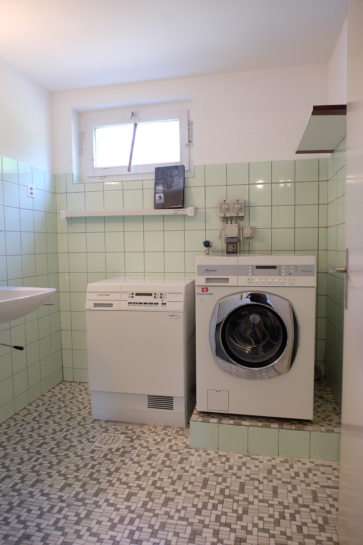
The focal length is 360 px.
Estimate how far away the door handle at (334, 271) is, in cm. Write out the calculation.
Opposite edges: (346, 248), (345, 309)
Actual size ~ 18.4 cm
Size in the image = sqrt((346 - 345)**2 + (309 - 248)**2) = 61 px
Depth = focal length * actual size / size in the image = 360 * 18.4 / 61 = 108.6 cm
